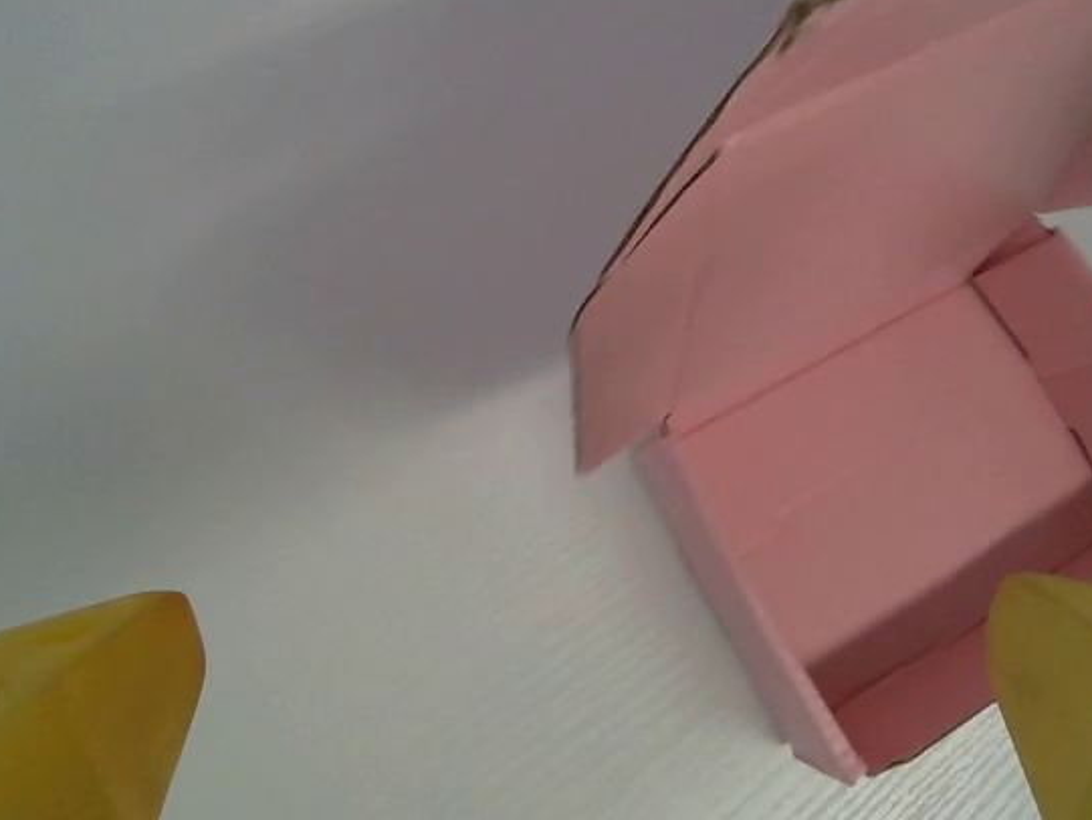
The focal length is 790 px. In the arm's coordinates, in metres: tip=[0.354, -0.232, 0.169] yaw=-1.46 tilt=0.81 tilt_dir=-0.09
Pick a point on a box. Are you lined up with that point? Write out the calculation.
Box: pixel (913, 497)
Spot straight below the gripper: (472, 615)
Offset right in the picture: about 0.146 m
Offset up in the picture: about 0.038 m
Picture right, in the arm's axes = (cos(yaw), sin(yaw)) = (cos(-1.46), sin(-1.46)) = (0.111, -0.994)
Picture up, in the arm's axes = (-sin(yaw), cos(yaw)) = (0.994, 0.111)
Move = offset right * picture right + offset up * picture up = 0.146 * (0.111, -0.994) + 0.038 * (0.994, 0.111) = (0.054, -0.141) m
New position = tip + move = (0.354, -0.232) + (0.054, -0.141) = (0.408, -0.373) m
Length of the move = sqrt(0.054^2 + (-0.141)^2) = 0.151 m
Lined up (within 0.02 m)? 0.151 >= 0.02, so no
